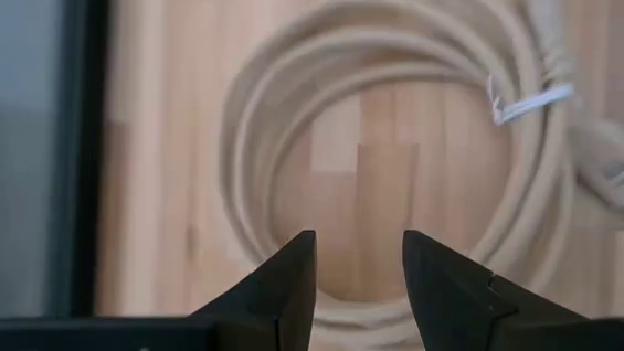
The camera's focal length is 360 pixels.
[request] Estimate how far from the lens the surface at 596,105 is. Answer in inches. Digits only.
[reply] 4.9
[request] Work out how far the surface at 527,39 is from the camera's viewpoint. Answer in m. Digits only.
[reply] 0.120
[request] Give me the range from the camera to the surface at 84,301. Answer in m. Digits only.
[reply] 0.213
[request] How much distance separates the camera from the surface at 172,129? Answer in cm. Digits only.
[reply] 20.2
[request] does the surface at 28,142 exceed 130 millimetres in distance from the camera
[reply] yes
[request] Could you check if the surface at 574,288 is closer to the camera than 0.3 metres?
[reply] yes
